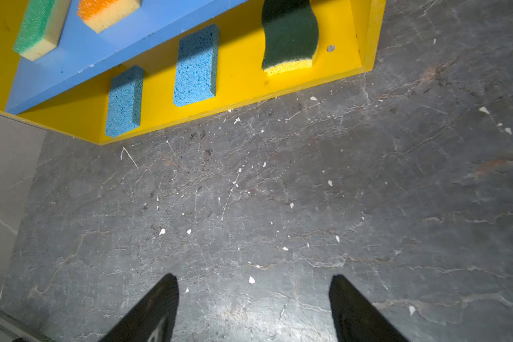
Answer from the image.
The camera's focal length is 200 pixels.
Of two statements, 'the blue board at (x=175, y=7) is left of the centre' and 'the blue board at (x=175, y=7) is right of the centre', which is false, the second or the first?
the second
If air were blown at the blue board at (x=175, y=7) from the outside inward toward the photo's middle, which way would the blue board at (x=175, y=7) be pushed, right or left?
right
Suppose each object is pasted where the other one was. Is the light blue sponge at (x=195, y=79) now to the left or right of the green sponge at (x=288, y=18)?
right
